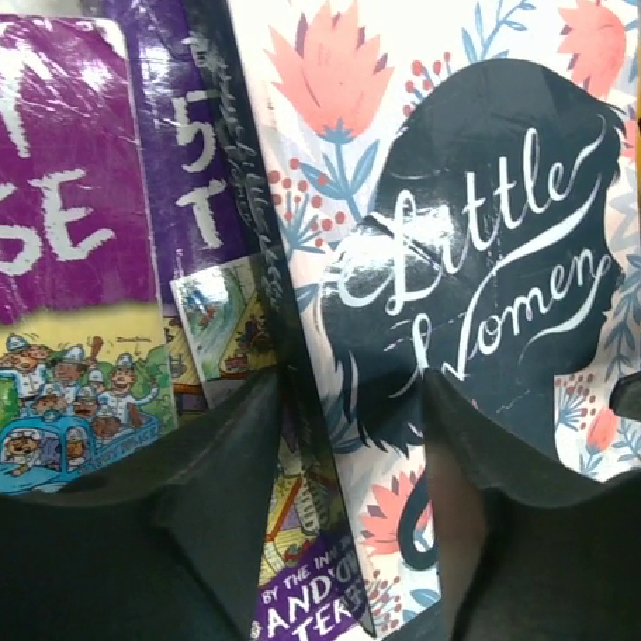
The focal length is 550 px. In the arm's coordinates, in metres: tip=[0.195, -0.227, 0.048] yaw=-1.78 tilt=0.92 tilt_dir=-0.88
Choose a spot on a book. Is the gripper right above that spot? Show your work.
Book: pixel (409, 159)
Going straight down, the gripper lands at: (351, 380)
Error right in the image ~ 0.011 m
Error up in the image ~ 0.058 m
Image right, in the arm's axes = (cos(yaw), sin(yaw)) = (cos(-1.78), sin(-1.78)) = (-0.208, -0.978)
Image up, in the arm's axes = (-sin(yaw), cos(yaw)) = (0.978, -0.208)
Move = error right * image right + error up * image up = 0.011 * (-0.208, -0.978) + 0.058 * (0.978, -0.208) = (0.054, -0.023) m
Target = tip + move = (0.195, -0.227) + (0.054, -0.023) = (0.249, -0.250) m
Distance to move = sqrt(0.054**2 + (-0.023)**2) = 0.059 m
Lined up (within 0.02 m)? 0.059 >= 0.02, so no
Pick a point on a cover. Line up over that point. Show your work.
Cover: pixel (197, 229)
Going straight down, the gripper lands at: (351, 380)
Error right in the image ~ -0.034 m
Error up in the image ~ 0.041 m
Image right, in the arm's axes = (cos(yaw), sin(yaw)) = (cos(-1.78), sin(-1.78)) = (-0.208, -0.978)
Image up, in the arm's axes = (-sin(yaw), cos(yaw)) = (0.978, -0.208)
Move = error right * image right + error up * image up = -0.034 * (-0.208, -0.978) + 0.041 * (0.978, -0.208) = (0.047, 0.025) m
Target = tip + move = (0.195, -0.227) + (0.047, 0.025) = (0.242, -0.202) m
Distance to move = sqrt(0.047**2 + 0.025**2) = 0.053 m
Already lined up (within 0.02 m)? 0.053 >= 0.02, so no
